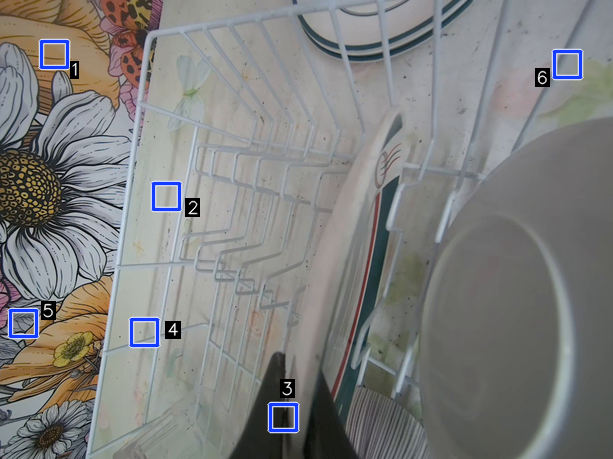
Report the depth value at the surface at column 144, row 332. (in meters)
0.417
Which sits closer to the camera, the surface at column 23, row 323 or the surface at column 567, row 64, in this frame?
surface at column 567, row 64
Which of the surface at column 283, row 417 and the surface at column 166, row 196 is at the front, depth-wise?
surface at column 283, row 417
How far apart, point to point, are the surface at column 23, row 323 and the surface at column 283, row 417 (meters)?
0.550
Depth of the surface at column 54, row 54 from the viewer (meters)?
0.325
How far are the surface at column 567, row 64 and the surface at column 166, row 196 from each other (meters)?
0.443
